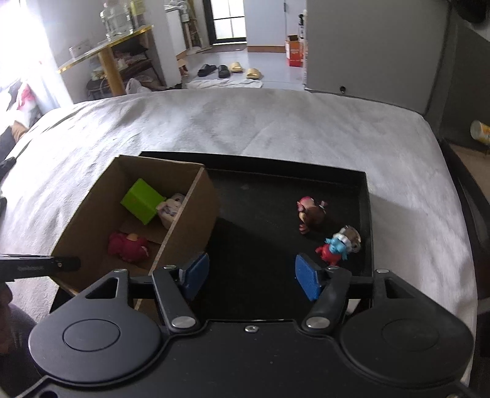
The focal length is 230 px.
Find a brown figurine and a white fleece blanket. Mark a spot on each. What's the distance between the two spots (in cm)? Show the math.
Brown figurine: at (312, 213), depth ≈ 30.5 cm
White fleece blanket: at (419, 230), depth ≈ 29.2 cm
Gap in the image plane ≈ 18.9 cm
Depth gap = 30.5 - 29.2 = 1.3 cm
Distance = sqrt(gap in the image plane^2 + depth gap^2) = sqrt(18.9^2 + 1.3^2) = 18.9 cm
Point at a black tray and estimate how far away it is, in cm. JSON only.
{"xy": [256, 242], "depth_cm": 31.5}
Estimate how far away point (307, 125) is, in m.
0.495
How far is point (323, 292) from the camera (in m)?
0.074
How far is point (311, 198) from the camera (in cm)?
35.6
